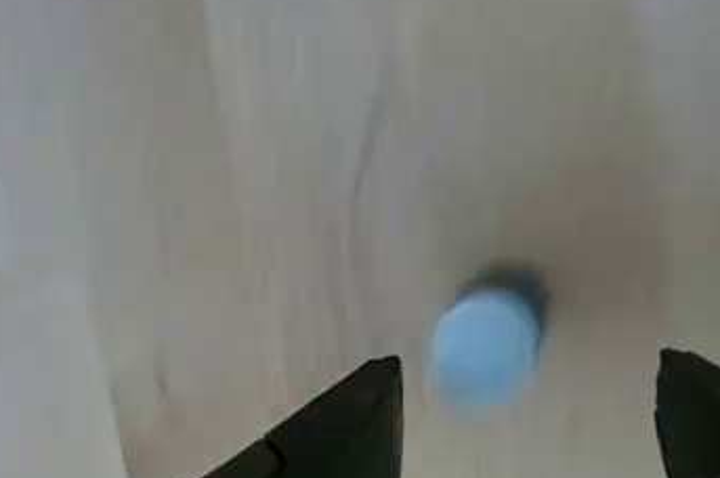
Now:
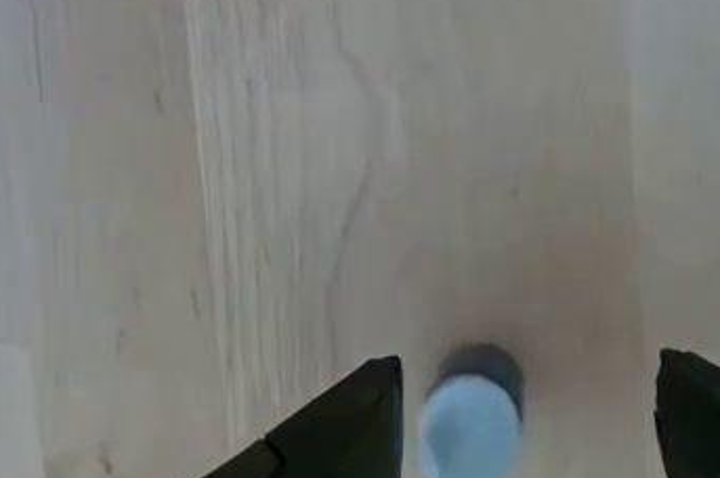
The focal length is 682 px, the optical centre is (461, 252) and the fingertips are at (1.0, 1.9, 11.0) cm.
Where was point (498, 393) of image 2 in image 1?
[519, 313]
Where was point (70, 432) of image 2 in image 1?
[128, 360]
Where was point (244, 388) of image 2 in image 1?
[279, 315]
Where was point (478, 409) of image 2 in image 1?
[496, 328]
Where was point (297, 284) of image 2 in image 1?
[320, 214]
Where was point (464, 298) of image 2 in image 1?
[481, 225]
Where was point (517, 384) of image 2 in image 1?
[538, 306]
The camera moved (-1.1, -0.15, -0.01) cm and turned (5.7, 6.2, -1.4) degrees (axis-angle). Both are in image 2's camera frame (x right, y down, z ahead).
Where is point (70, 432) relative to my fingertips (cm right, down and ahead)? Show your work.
Match in image 1: (128, 360)
Lens distortion: small
Corrected for the turn = (128, 360) rotated by (-5.7, -6.2, 1.4) degrees = (19, 430)
Disparity in x = 19 - 70 = -51 px
Pixels from centre = 19 - 461 = -442 px
Depth = (focal length * move right - pixels from centre * move ahead) / disparity = (682 * (-1.1) - (-442) * (-0.01)) / (-51) = (-750.2 - 4.42) / (-51) = -754.62 / (-51) = 14.8 cm
Right of the camera = (x - centre x) * depth / focal length = (70 - 461) * 14.8 / 682 = -8.5 cm
Down from the camera = (y - centre y) * depth / focal length = (432 - 252) * 14.8 / 682 = 3.9 cm
Offset = (right, down, depth) - fingertips = (-8.5, 3.9, 14.8) - (1.0, 1.9, 11.0) = (-9.5, 2.0, 3.8) cm
Would closing now pinch that exact spot? no
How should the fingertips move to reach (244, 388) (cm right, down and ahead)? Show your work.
Match in image 1: (279, 315)
Lens distortion: small
Corrected for the turn = (279, 315) rotated by (-5.7, -6.2, 1.4) degrees = (191, 382)
Disparity in x = 191 - 244 = -53 px
Pixels from centre = 191 - 461 = -270 px
Depth = (focal length * move right - pixels from centre * move ahead) / disparity = (682 * (-1.1) - (-270) * (-0.01)) / (-53) = (-750.2 - 2.7) / (-53) = -752.9 / (-53) = 14.2 cm
Right of the camera = (x - centre x) * depth / focal length = (244 - 461) * 14.2 / 682 = -4.5 cm
Down from the camera = (y - centre y) * depth / focal length = (388 - 252) * 14.2 / 682 = 2.8 cm
Offset = (right, down, depth) - fingertips = (-4.5, 2.8, 14.2) - (1.0, 1.9, 11.0) = (-5.5, 0.9, 3.2) cm
Would closing now pinch that exact spot? no
